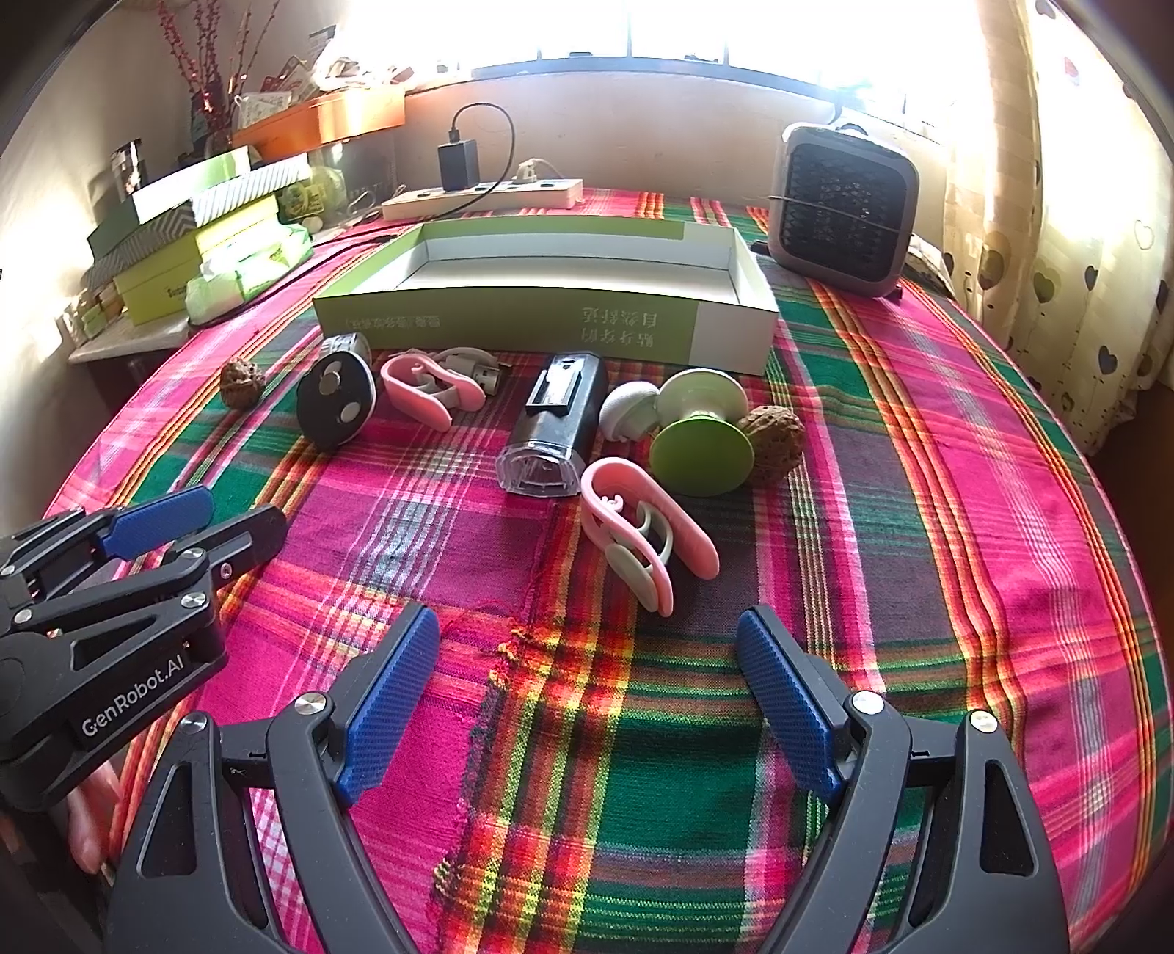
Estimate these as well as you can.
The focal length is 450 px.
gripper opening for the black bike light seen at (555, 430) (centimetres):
2.4
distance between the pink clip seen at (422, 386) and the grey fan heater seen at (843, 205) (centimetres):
32.2
